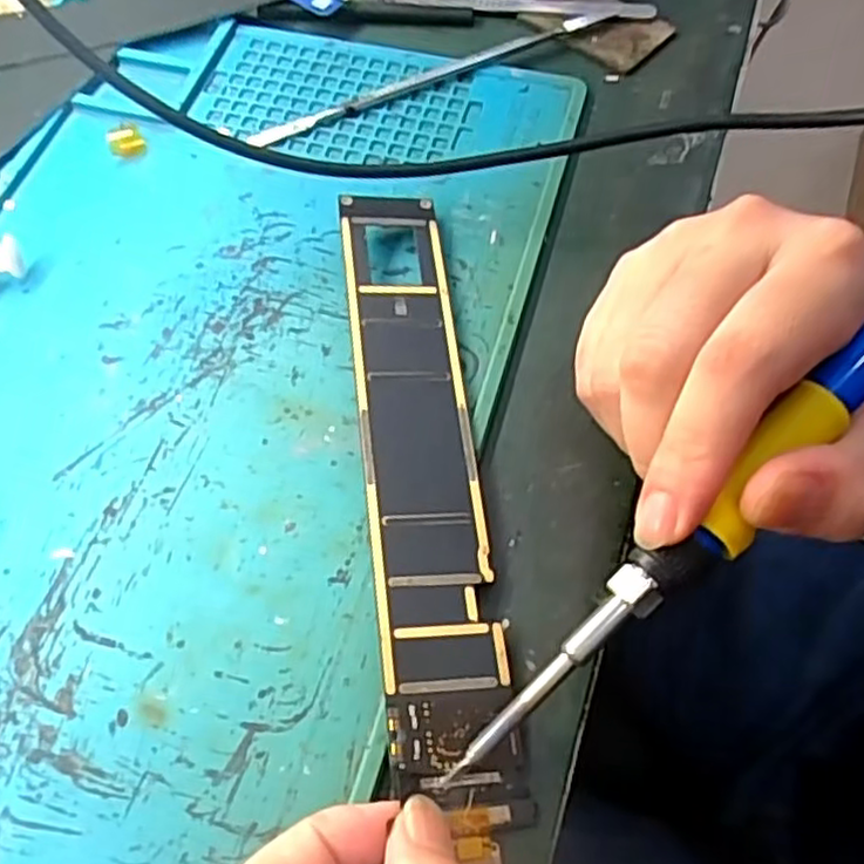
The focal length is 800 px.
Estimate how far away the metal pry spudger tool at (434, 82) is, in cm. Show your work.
Edges: (253, 144), (613, 11)
Physical size parallel to the image plane ≈ 16.0 cm
Apparent size = √((613 − 253)² + (144 − 11)²) = 384 px
Depth = focal length × physical size ÷ apparent size = 800 × 16.0 ÷ 384 = 33.3 cm
